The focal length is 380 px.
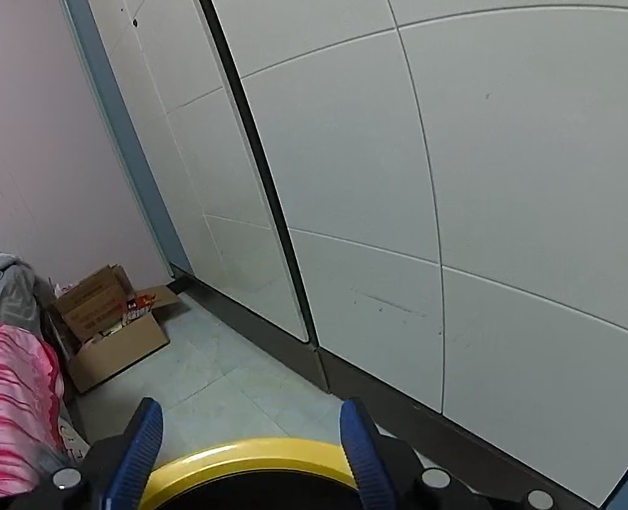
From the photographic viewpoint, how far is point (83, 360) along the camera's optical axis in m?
1.24

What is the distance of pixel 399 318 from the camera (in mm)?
639

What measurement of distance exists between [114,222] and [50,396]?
3.924 ft

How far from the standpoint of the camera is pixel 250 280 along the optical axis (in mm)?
1065

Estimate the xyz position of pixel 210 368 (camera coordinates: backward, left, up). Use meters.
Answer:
(-1.239, 0.355, -0.390)

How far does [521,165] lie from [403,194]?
18.6 centimetres

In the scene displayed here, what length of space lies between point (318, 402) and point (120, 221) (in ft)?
4.08

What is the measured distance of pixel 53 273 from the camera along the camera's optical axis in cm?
142.8

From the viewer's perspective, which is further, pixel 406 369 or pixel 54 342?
pixel 54 342

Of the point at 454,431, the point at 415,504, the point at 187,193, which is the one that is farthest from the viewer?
the point at 187,193

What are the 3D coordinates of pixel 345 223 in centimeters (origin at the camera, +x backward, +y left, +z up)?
(-64.2, -5.4, 5.4)

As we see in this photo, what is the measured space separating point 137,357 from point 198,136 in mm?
944

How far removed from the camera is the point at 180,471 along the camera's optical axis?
9.84 inches

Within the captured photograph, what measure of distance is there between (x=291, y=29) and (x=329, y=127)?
16.7cm

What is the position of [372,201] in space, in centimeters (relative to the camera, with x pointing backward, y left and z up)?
(-57.2, -9.0, 8.1)

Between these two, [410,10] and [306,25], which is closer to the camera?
[410,10]

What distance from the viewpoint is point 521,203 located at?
14.99 inches

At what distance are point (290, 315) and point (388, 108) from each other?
62.8cm

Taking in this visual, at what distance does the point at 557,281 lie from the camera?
0.38 meters

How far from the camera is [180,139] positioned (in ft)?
3.20

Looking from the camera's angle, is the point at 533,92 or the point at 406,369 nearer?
the point at 533,92

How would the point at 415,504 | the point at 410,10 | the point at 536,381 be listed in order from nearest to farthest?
the point at 415,504, the point at 410,10, the point at 536,381

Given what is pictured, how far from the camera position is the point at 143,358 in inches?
54.16
